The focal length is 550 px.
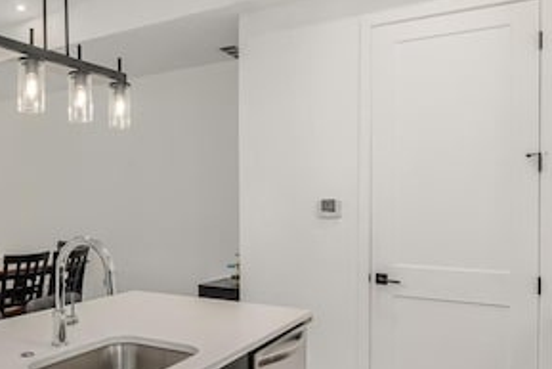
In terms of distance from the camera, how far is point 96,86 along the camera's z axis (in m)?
5.33

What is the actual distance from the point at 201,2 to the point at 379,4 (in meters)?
1.09

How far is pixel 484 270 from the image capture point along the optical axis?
10.4 ft

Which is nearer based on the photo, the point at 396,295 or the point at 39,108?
the point at 39,108

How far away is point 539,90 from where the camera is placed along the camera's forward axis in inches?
122

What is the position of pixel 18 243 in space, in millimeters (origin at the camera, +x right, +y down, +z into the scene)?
(-2997, 689, 5844)

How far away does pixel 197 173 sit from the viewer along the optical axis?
4893 mm

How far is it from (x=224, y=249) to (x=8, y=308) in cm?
189

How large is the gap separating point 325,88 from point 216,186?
167 cm

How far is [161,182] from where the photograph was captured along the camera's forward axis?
505cm

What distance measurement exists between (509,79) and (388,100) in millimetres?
568

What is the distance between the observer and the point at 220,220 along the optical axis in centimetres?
479

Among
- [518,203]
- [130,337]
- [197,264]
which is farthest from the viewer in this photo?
[197,264]

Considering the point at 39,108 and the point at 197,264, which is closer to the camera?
the point at 39,108

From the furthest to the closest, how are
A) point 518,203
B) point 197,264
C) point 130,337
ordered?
1. point 197,264
2. point 518,203
3. point 130,337

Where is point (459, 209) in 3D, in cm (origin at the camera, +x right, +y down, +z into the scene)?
(92, 14, 322)

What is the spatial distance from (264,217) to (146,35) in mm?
1635

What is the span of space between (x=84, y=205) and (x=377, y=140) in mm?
3298

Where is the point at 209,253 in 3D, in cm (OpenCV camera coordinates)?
(-62, 61, 482)

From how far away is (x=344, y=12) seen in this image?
3470 mm

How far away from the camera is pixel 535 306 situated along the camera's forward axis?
121 inches

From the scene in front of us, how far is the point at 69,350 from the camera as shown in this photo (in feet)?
5.55
